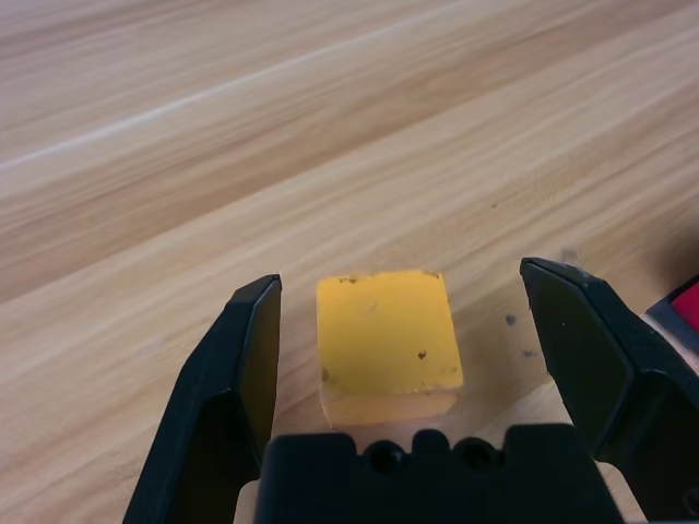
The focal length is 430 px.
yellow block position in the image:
[384, 335]
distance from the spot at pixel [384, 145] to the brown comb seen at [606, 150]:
not in view
